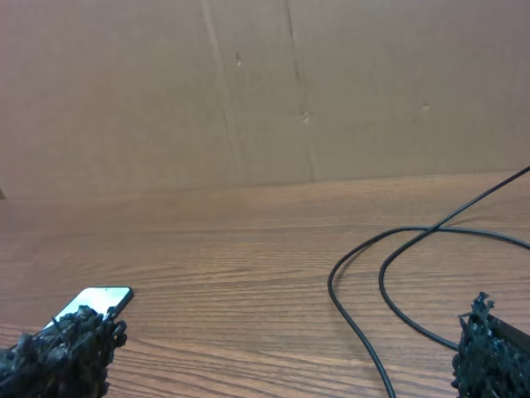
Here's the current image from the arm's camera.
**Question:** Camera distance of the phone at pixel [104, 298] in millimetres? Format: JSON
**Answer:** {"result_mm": 432}

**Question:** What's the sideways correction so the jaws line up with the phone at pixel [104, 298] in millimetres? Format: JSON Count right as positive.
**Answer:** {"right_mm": -225}

